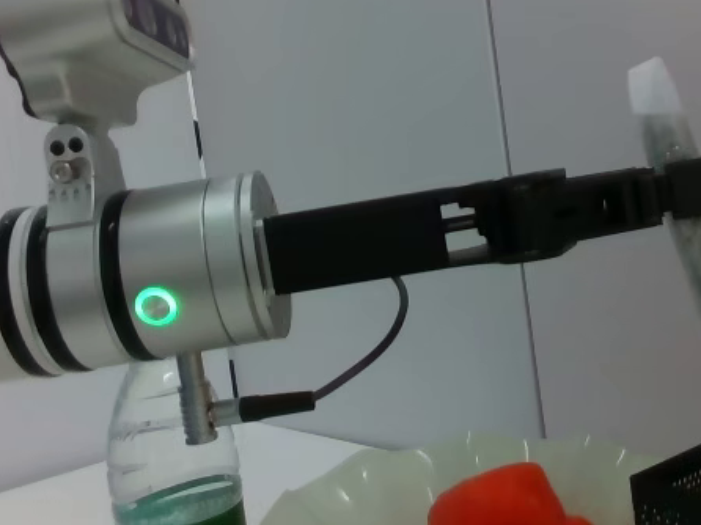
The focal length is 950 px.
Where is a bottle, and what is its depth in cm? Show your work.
Position in the image: (176, 491)
Edge pixels: (110, 492), (238, 476)
Span in the image = √((238 - 110)² + (492 - 476)²) = 129 px
True span ≈ 5.7 cm
Depth = focal length × true span / span in the image = 950 × 5.7 / 129 = 42.0 cm
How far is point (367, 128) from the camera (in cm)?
75.4
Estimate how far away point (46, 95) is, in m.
0.299
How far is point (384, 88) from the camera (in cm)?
73.3
